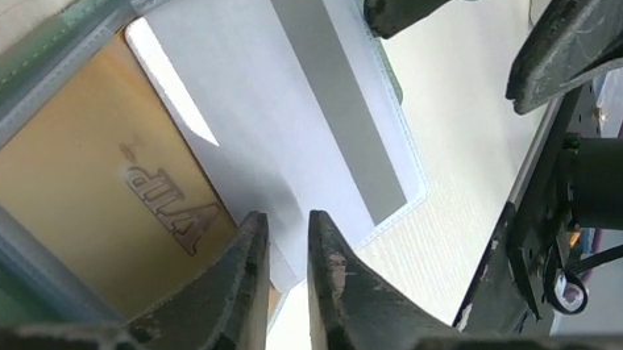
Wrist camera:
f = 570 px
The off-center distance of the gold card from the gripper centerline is 0.04m to the left.
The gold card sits 0.12m from the camera.
